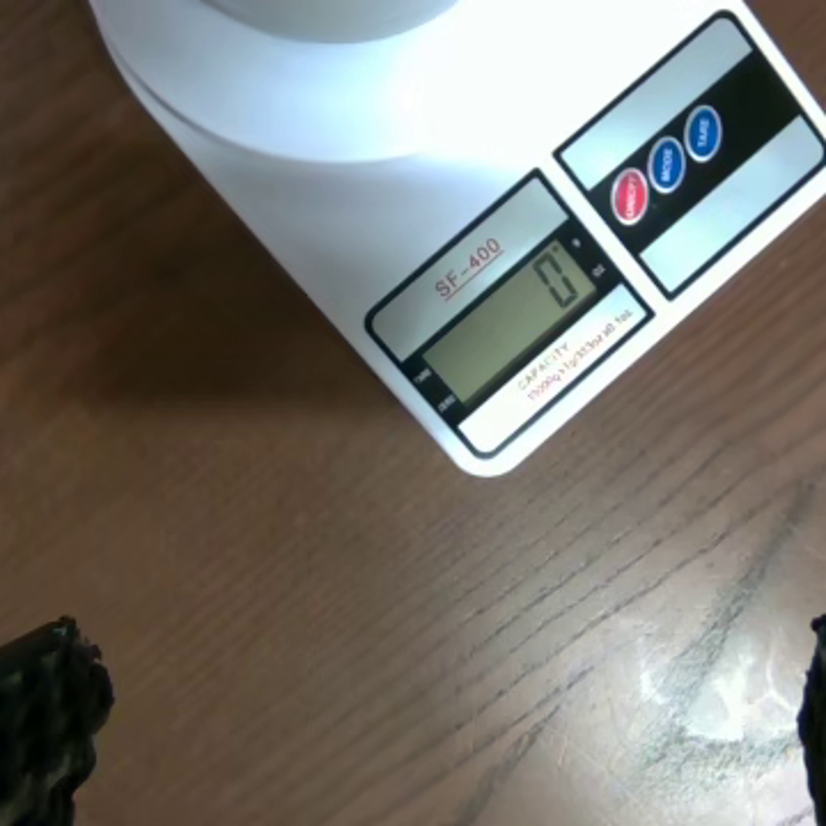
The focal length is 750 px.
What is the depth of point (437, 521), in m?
0.235
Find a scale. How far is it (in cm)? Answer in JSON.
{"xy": [512, 168], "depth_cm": 21.3}
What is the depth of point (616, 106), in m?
0.215
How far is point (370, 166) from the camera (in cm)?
20.8
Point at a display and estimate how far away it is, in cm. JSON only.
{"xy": [542, 294], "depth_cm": 21.7}
